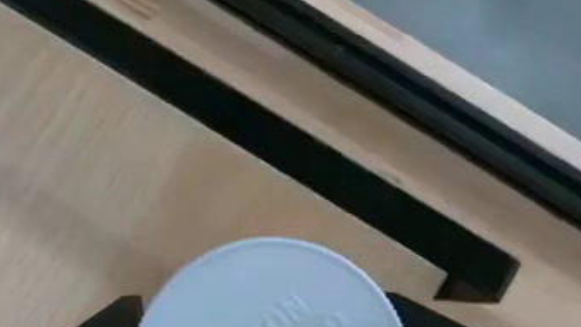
the spot at pixel (311, 105) vs the spot at pixel (126, 171) nearer: the spot at pixel (126, 171)
estimated depth of the spot at pixel (178, 228): 155 millimetres
further back: the spot at pixel (542, 50) or the spot at pixel (14, 253): the spot at pixel (542, 50)
sensor-to-spot at pixel (21, 123) distance: 158 millimetres
the spot at pixel (302, 191) observed depth: 160 millimetres
